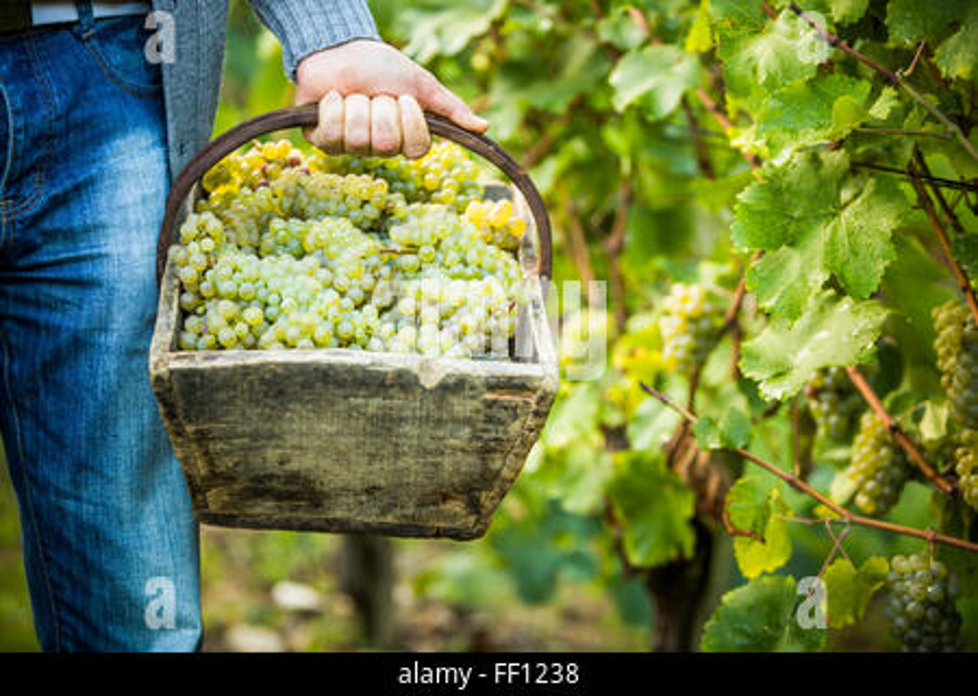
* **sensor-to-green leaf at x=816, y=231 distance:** 40.9 inches
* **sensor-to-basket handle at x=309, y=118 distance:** 38.0 inches
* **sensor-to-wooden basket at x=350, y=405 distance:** 36.8 inches
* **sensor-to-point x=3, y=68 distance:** 39.0 inches
